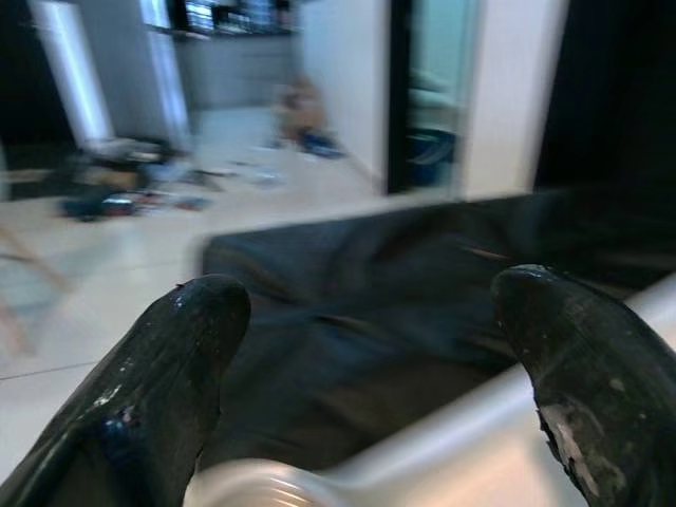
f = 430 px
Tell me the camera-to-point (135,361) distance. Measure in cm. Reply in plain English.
Point (135,361) sits about 6.4 cm away.
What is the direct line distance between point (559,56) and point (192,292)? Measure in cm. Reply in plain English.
It's about 106.0 cm.
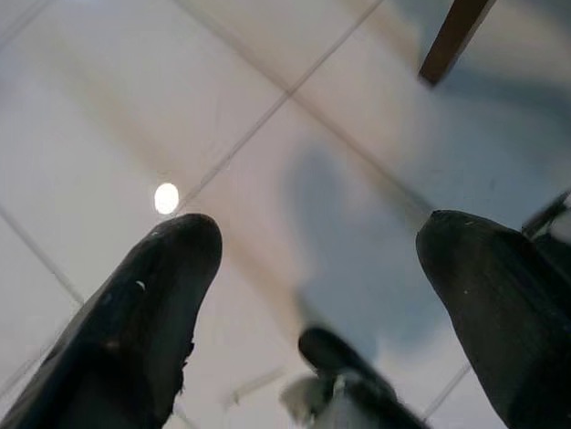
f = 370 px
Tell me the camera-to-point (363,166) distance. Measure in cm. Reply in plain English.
Point (363,166) sits about 67.6 cm away.
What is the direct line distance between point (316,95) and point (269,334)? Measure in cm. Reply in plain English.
It's about 44.4 cm.
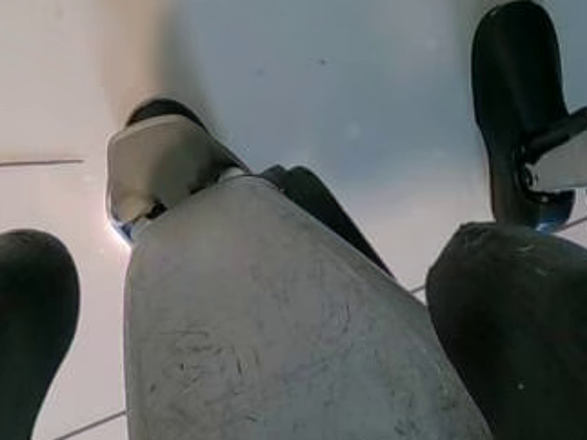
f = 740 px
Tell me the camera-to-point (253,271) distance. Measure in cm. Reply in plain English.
Point (253,271) sits about 17.5 cm away.
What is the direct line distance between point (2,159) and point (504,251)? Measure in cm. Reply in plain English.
It's about 56.0 cm.
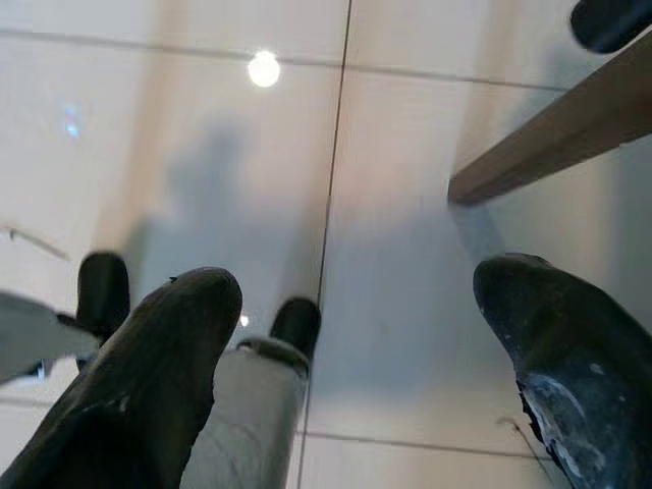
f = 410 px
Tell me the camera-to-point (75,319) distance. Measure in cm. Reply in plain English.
Point (75,319) sits about 54.4 cm away.
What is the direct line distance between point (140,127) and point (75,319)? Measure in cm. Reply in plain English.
It's about 28.8 cm.
